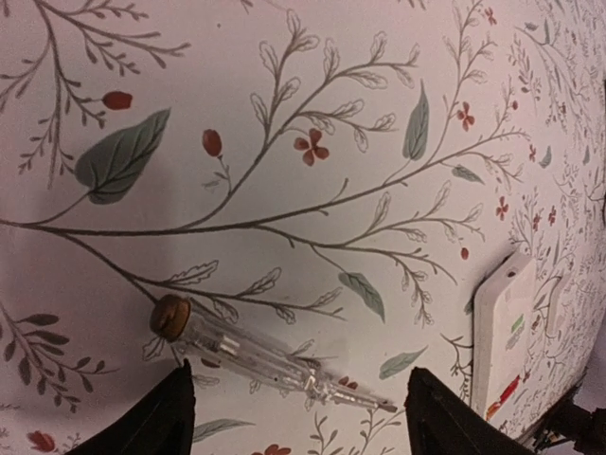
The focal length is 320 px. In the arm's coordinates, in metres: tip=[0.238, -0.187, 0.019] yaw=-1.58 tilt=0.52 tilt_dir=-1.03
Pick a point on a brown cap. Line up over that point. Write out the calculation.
Brown cap: pixel (171, 312)
Where the gripper would land: (276, 355)
Gap right in the image ≈ -0.034 m
Gap up in the image ≈ 0.026 m
Image right, in the arm's axes = (cos(yaw), sin(yaw)) = (cos(-1.58), sin(-1.58)) = (-0.009, -1.000)
Image up, in the arm's axes = (-sin(yaw), cos(yaw)) = (1.000, -0.009)
Move = gap right × image right + gap up × image up = -0.034 × (-0.009, -1.000) + 0.026 × (1.000, -0.009) = (0.026, 0.034) m
New position = tip + move = (0.238, -0.187) + (0.026, 0.034) = (0.264, -0.153) m
Length of the move = √(0.026² + 0.034²) = 0.043 m
Lined up before the move (within 0.02 m)? 0.043 ≥ 0.02, so no
